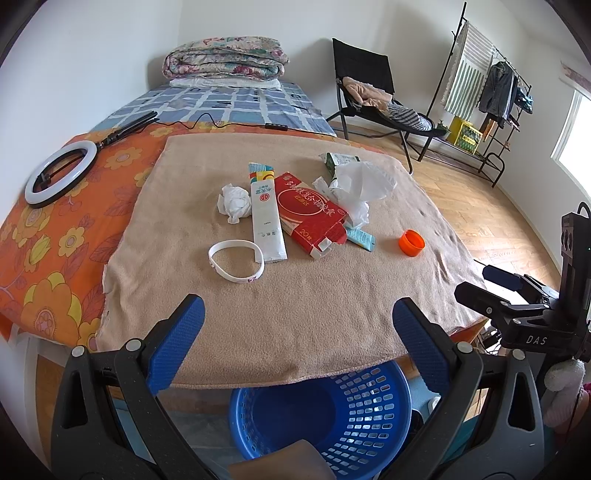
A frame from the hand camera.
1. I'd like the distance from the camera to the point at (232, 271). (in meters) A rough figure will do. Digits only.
0.27
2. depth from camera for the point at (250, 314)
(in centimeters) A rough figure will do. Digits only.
24
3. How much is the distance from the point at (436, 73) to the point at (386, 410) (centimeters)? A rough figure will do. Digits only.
248
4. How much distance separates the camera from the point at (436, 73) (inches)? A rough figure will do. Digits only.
57
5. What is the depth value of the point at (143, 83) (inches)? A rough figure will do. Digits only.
35
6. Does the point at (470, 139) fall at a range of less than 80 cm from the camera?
No.
